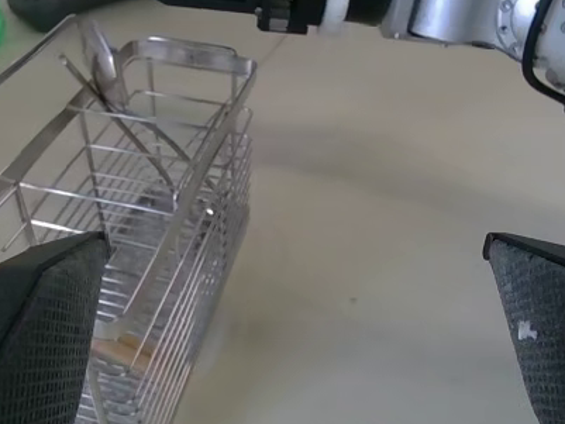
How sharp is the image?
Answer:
The image is somewhat soft and blurry, without much fine detail.
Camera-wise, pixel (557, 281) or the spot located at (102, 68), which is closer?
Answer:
Pixel (557, 281).
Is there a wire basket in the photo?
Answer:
Yes, there is a metal wire basket on the left side.
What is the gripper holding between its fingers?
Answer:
The gripper doesn't appear to be holding anything between its fingers.
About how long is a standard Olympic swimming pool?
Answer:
50 metres
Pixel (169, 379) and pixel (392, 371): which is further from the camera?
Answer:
Pixel (392, 371).
